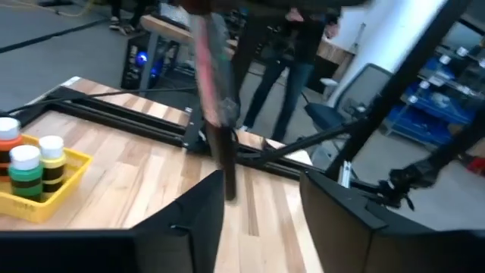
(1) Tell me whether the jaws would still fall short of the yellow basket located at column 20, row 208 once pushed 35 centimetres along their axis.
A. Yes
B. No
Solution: B
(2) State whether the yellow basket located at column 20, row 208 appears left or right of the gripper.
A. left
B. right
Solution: A
